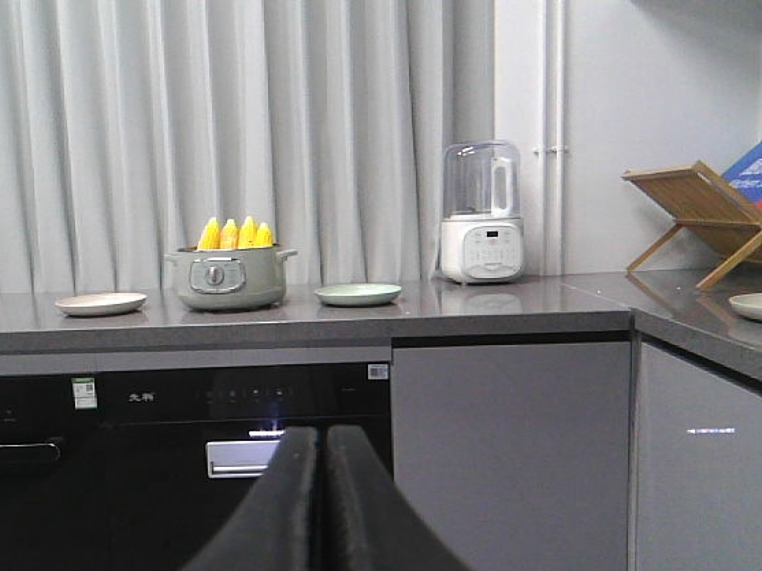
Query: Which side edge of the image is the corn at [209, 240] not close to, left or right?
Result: right
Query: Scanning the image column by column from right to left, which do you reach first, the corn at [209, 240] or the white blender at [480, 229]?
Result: the white blender
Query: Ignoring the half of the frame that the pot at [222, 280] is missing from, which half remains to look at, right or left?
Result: left
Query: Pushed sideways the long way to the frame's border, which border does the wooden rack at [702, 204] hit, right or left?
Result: left
